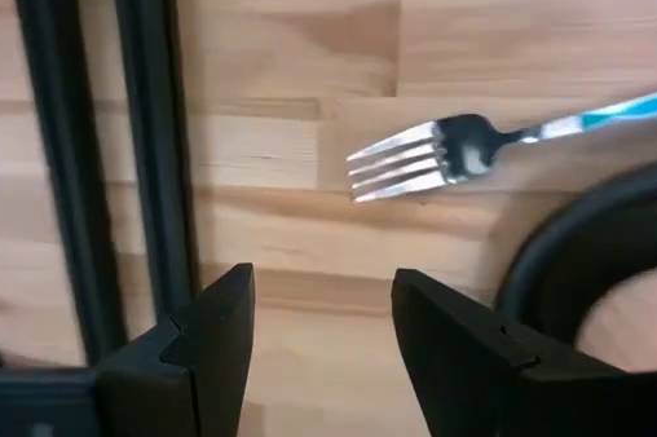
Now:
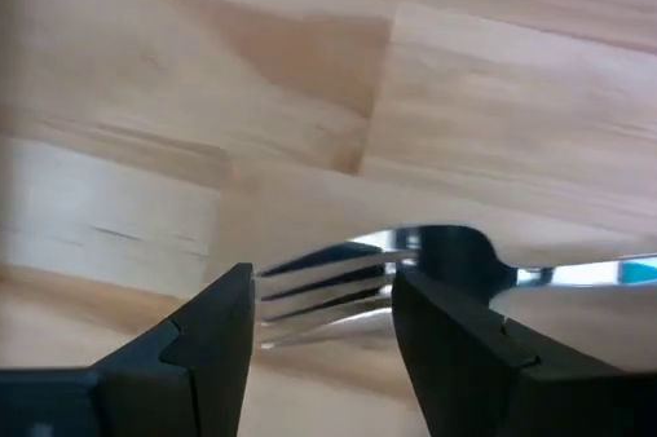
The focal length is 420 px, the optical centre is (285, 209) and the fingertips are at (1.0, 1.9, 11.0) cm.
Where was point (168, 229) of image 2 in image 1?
[295, 149]
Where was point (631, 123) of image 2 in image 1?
[580, 22]
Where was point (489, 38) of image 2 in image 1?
out of view
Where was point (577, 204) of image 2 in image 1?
[547, 84]
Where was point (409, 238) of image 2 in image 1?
[432, 128]
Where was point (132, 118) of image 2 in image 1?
[263, 91]
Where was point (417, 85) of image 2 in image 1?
[423, 34]
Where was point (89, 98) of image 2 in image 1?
[239, 85]
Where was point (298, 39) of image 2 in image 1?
[346, 25]
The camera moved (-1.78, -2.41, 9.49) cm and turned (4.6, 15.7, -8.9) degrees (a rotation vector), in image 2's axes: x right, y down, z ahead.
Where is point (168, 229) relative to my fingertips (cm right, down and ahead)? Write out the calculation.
Match in image 1: (295, 149)
Lens distortion: small
Without the rotation = (295, 149) rotated by (-4.6, -15.7, 8.9) degrees = (185, 175)
Disparity in y = 175 - 229 = -54 px
Pixels from centre = 175 - 209 = -34 px
Depth = (focal length * move down - pixels from centre * move ahead) / disparity = (420 * (-2.41) - (-34) * 9.49) / (-54) = (-1012.2 - (-322.66)) / (-54) = -689.54 / (-54) = 12.8 cm
Right of the camera = (x - centre x) * depth / focal length = (168 - 285) * 12.8 / 420 = -3.6 cm
Down from the camera = (y - centre y) * depth / focal length = (229 - 209) * 12.8 / 420 = 0.6 cm
From the fingertips = (right, down, depth) - fingertips = (-3.6, 0.6, 12.8) - (1.0, 1.9, 11.0) = (-4.6, -1.3, 1.8) cm
Is that point where the fingertips would close? no
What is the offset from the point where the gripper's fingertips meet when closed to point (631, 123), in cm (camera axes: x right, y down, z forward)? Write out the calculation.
Match in image 1: (580, 22)
Lens distortion: small
Without the rotation = (580, 22) rotated by (-4.6, -15.7, 8.9) degrees = (446, 115)
Disparity in x = 446 - 631 = -185 px
Pixels from centre = 446 - 285 = 161 px
Depth = (focal length * move right - pixels from centre * move ahead) / disparity = (420 * (-1.78) - 161 * 9.49) / (-185) = (-747.6 - 1527.89) / (-185) = -2275.49 / (-185) = 12.3 cm
Right of the camera: about 10.3 cm
Down from the camera: about -2.6 cm
From the fingertips = (right, down, depth) - fingertips = (10.3, -2.6, 12.3) - (1.0, 1.9, 11.0) = (9.3, -4.5, 1.3) cm
Is that point where the fingertips would close? no
